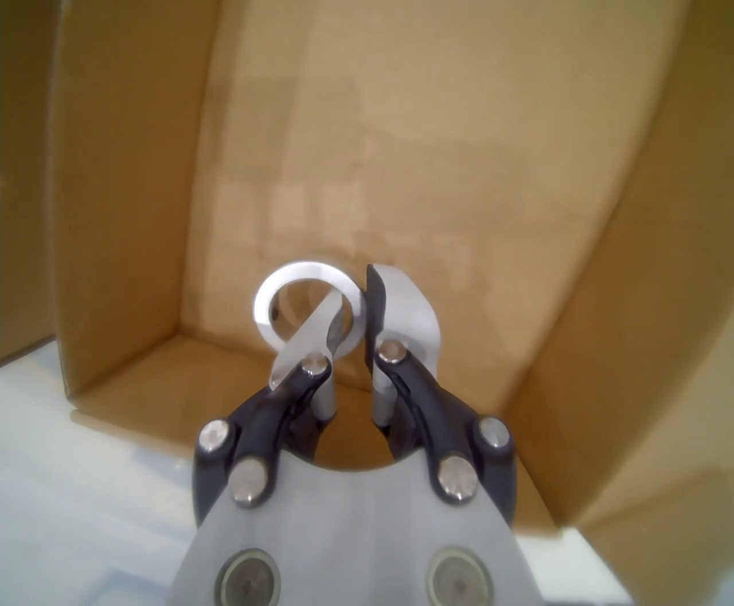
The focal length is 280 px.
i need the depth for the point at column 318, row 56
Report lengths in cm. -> 11.4 cm, roughly.
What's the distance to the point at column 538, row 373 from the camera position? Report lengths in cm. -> About 14.7 cm from the camera.
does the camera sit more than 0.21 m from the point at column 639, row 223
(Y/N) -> N
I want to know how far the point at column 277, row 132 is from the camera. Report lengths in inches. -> Somewhere near 4.9 in.
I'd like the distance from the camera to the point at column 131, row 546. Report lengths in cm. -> That's 19.5 cm.
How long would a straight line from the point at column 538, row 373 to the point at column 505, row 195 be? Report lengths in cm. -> 9.7 cm or so.
